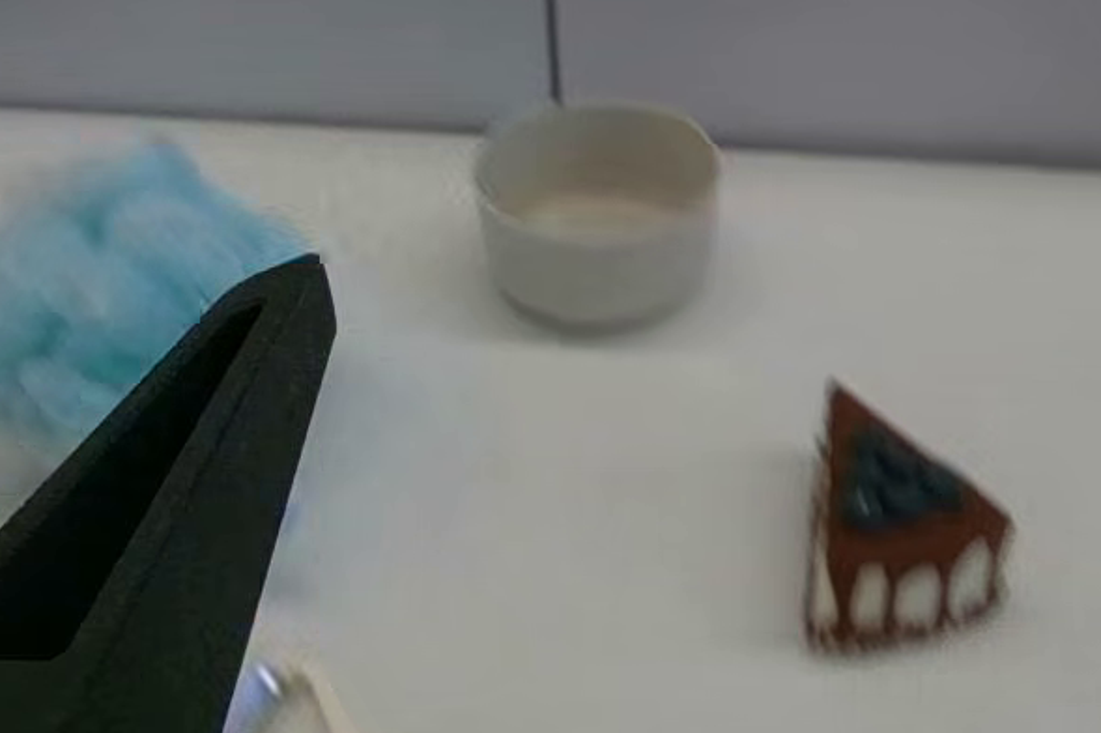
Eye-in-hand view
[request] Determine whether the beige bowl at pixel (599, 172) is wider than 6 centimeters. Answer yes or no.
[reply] yes
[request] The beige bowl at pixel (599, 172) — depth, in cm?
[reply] 59.7 centimeters
